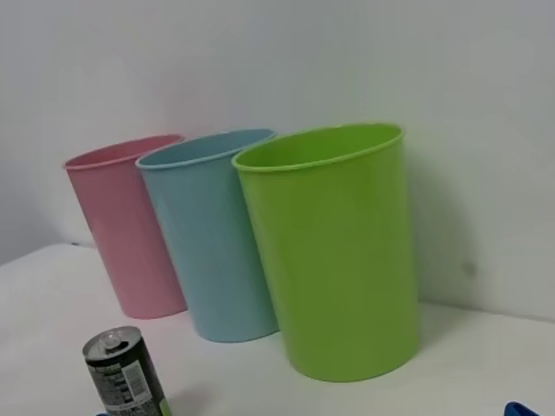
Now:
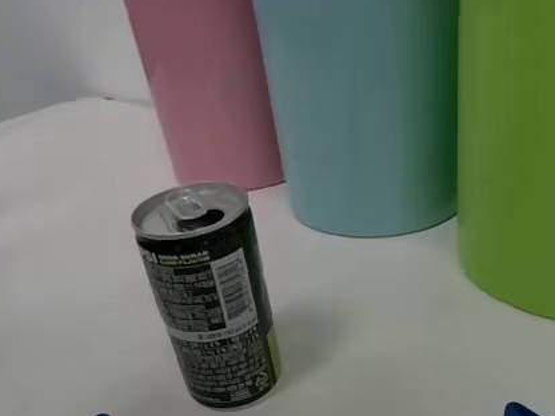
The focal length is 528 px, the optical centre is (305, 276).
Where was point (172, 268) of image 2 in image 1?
[103, 373]
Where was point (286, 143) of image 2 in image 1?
[182, 288]
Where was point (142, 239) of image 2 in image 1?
[87, 360]
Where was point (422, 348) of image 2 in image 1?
[251, 405]
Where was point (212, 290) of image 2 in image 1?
[124, 382]
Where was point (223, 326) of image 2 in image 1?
[132, 400]
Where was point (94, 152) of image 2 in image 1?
[64, 292]
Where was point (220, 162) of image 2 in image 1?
[148, 298]
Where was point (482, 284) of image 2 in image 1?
[292, 365]
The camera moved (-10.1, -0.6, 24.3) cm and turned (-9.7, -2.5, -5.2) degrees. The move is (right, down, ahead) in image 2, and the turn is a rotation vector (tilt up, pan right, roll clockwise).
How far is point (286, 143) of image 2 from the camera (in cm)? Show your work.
In image 1: (182, 288)
Lens distortion: small
Corrected for the turn = (182, 288) rotated by (9.7, 2.5, 5.2) degrees = (208, 188)
Parallax in x = 208 - 286 = -78 px
Pixels from centre = 208 - 305 = -97 px
Depth = (focal length * move right - pixels from centre * move ahead) / parallax = (528 * (-10.1) - (-97) * 24.3) / (-78) = (-5332.8 - (-2357.1)) / (-78) = -2975.7 / (-78) = 38.1 cm
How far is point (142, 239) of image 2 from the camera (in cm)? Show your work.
In image 1: (87, 360)
Lens distortion: small
Corrected for the turn = (87, 360) rotated by (9.7, 2.5, 5.2) degrees = (113, 251)
Parallax in x = 113 - 142 = -29 px
Pixels from centre = 113 - 305 = -192 px
Depth = (focal length * move right - pixels from centre * move ahead) / parallax = (528 * (-10.1) - (-192) * 24.3) / (-29) = (-5332.8 - (-4665.6)) / (-29) = -667.2 / (-29) = 23.0 cm
